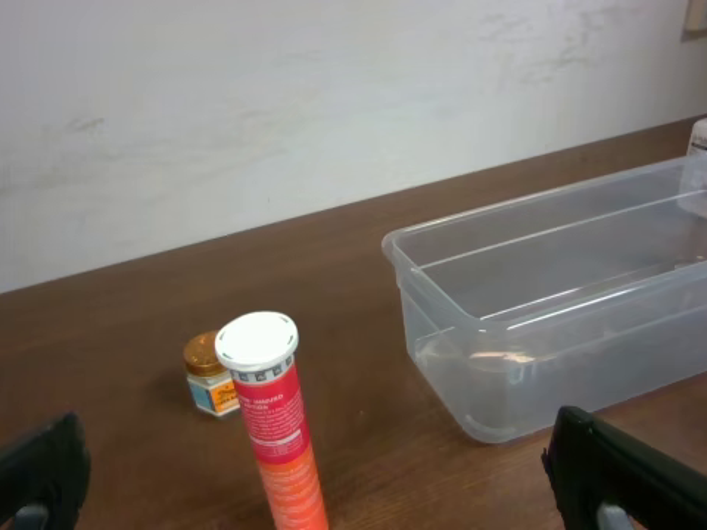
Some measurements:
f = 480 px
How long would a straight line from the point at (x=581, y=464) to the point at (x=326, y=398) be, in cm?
27.7 cm.
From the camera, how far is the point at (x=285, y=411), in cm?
18.4 cm.
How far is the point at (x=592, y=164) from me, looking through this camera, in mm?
700 mm.
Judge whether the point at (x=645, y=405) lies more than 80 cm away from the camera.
No.
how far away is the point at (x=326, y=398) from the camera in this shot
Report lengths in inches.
13.7 in.
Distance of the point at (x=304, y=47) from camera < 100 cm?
Yes.
